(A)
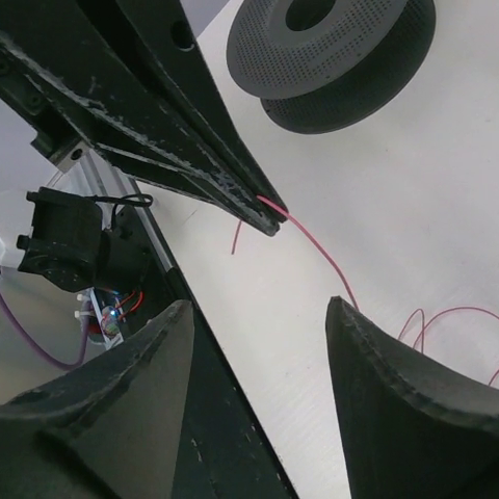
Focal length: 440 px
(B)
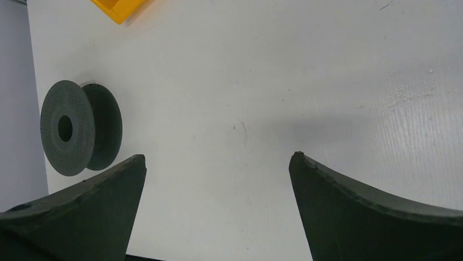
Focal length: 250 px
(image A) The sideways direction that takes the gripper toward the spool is right.
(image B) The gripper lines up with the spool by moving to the left.
